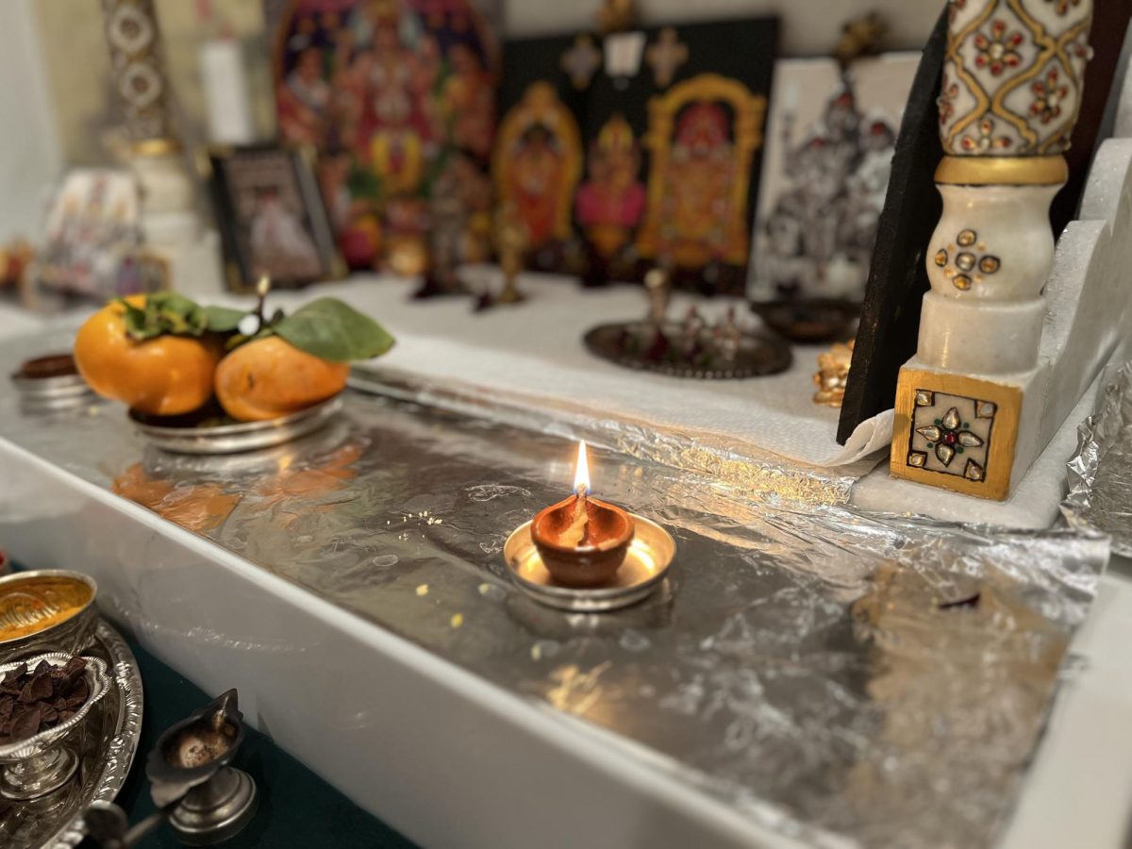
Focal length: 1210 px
The distance from the orange persimmon at column 145, row 363 to the silver puja tray at column 234, row 432 is 0.06 meters.
From the viewpoint of this photo, the second orange fruit at column 274, row 379 is 0.65 meters away.
From the second orange fruit at column 274, row 379 to the small framed photo at column 272, row 216 it is 0.37 meters.
Relative to the camera, the orange persimmon at column 145, row 363 sits at a depth of 0.65 meters.
Of the silver puja tray at column 234, row 432 and the small framed photo at column 272, row 216, the more distant from the viewpoint is the small framed photo.
The real-world distance between the surface at column 712, row 133 and the surface at column 756, row 482 is approximately 0.37 meters.
